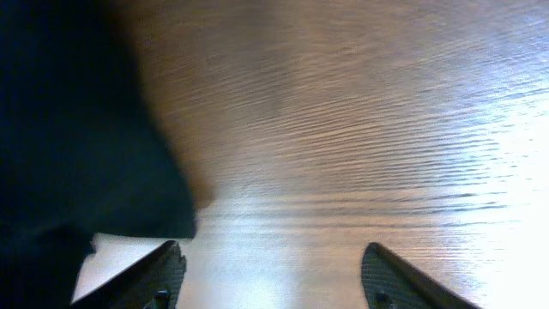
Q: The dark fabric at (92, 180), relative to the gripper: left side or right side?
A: Left
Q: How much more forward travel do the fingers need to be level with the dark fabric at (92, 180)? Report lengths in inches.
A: 2.9 inches
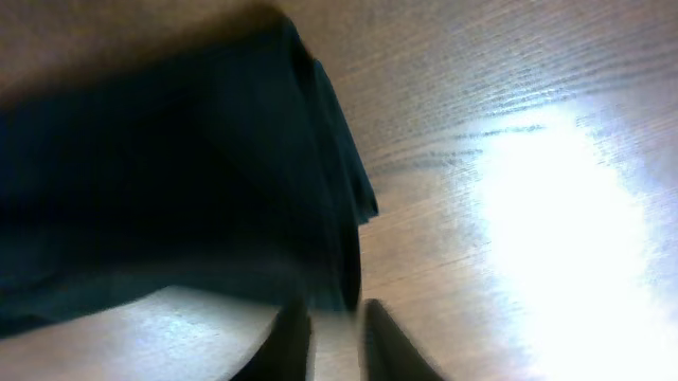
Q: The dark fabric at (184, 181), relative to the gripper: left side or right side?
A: Left
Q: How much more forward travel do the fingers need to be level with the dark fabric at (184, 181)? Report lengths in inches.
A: 4.2 inches
